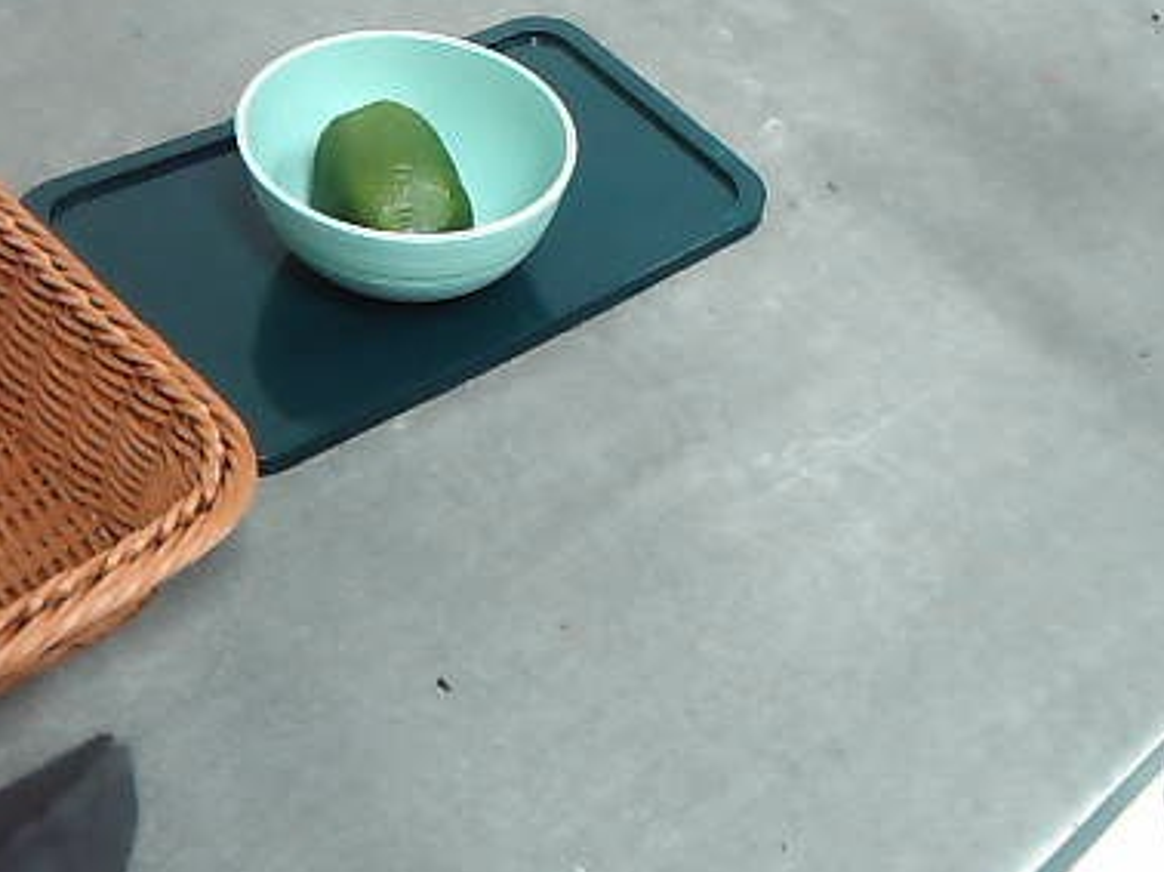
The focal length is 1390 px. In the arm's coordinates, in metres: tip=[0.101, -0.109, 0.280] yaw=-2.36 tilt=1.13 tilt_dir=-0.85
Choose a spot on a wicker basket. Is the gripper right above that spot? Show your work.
Wicker basket: pixel (29, 466)
Going straight down, the gripper lands: below the picture
Offset right in the picture ≈ -0.173 m
Offset up in the picture ≈ 0.238 m
Picture right, in the arm's axes = (cos(yaw), sin(yaw)) = (cos(-2.36), sin(-2.36)) = (-0.710, -0.704)
Picture up, in the arm's axes = (-sin(yaw), cos(yaw)) = (0.704, -0.710)
Move = offset right * picture right + offset up * picture up = -0.173 * (-0.710, -0.704) + 0.238 * (0.704, -0.710) = (0.290, -0.047) m
New position = tip + move = (0.101, -0.109) + (0.290, -0.047) = (0.391, -0.156) m
Length of the move = sqrt(0.290^2 + (-0.047)^2) = 0.294 m
Lined up (within 0.02 m)? 0.294 >= 0.02, so no
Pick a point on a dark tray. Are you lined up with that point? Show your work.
Dark tray: pixel (309, 358)
Going straight down, the gripper lands: below the picture
Offset right in the picture ≈ -0.097 m
Offset up in the picture ≈ 0.304 m
Picture right, in the arm's axes = (cos(yaw), sin(yaw)) = (cos(-2.36), sin(-2.36)) = (-0.710, -0.704)
Picture up, in the arm's axes = (-sin(yaw), cos(yaw)) = (0.704, -0.710)
Move = offset right * picture right + offset up * picture up = -0.097 * (-0.710, -0.704) + 0.304 * (0.704, -0.710) = (0.283, -0.148) m
New position = tip + move = (0.101, -0.109) + (0.283, -0.148) = (0.384, -0.257) m
Length of the move = sqrt(0.283^2 + (-0.148)^2) = 0.319 m
Lined up (within 0.02 m)? 0.319 >= 0.02, so no
